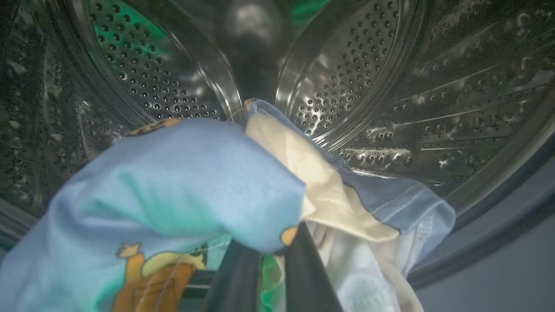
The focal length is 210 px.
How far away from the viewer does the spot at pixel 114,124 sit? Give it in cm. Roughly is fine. 28 centimeters
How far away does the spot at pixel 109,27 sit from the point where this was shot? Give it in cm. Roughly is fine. 24 centimeters
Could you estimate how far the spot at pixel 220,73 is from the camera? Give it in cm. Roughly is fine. 30 centimeters
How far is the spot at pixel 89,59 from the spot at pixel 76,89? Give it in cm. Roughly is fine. 4 centimeters
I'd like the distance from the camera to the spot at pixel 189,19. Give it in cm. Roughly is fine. 25 centimeters
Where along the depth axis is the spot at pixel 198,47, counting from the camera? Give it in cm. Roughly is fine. 27 centimeters
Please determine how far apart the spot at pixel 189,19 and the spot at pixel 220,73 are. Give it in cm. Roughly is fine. 7 centimeters
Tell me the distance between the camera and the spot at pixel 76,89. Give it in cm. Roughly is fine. 25 centimeters
